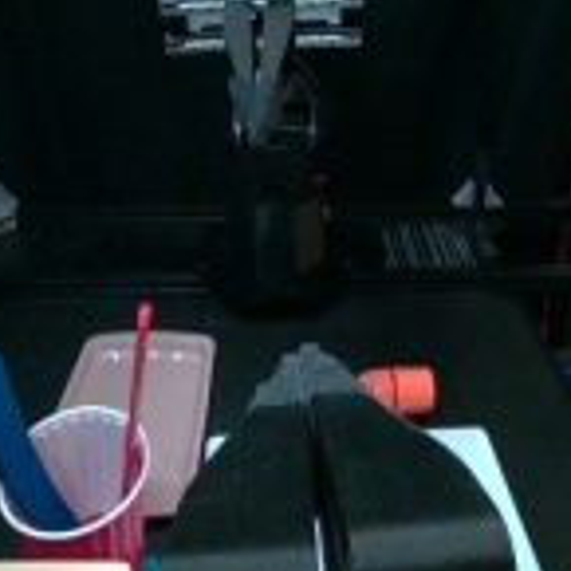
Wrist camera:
Looking through the camera, the spot at (486, 131) is about 0.910 m away.
Between the spot at (423, 415) and the spot at (427, 202), the one that lies farther from the camera is the spot at (427, 202).
In the real scene, the spot at (454, 557) and the spot at (423, 415) are separated by 0.520 m, point to point.
The spot at (1, 545) has a depth from the camera of 0.484 m.
Relative to the camera, the spot at (399, 250) sits at a depth of 0.847 m.
